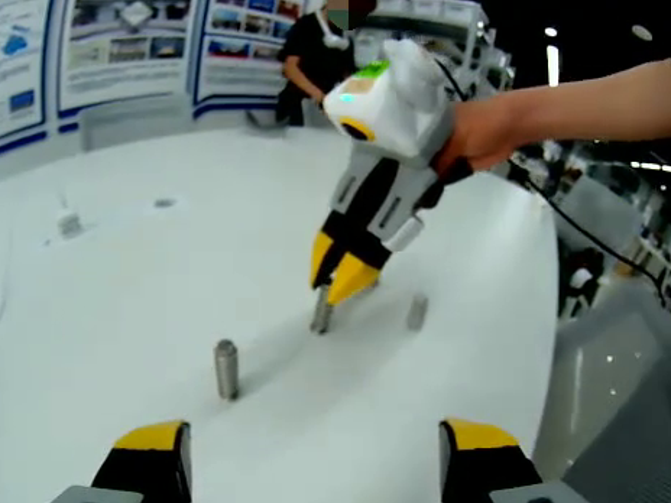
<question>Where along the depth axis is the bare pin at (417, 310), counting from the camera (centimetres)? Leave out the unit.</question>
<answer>33.0</answer>
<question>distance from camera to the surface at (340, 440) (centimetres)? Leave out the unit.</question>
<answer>19.2</answer>
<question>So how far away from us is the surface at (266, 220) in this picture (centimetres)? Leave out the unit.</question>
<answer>46.2</answer>
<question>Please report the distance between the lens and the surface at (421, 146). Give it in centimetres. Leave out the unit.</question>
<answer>18.9</answer>
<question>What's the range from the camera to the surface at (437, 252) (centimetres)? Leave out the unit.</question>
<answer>49.1</answer>
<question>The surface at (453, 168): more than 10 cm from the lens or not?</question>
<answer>Yes.</answer>
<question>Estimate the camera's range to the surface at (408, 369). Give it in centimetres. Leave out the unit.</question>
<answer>26.5</answer>
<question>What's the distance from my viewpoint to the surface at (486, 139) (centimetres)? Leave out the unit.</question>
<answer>21.4</answer>
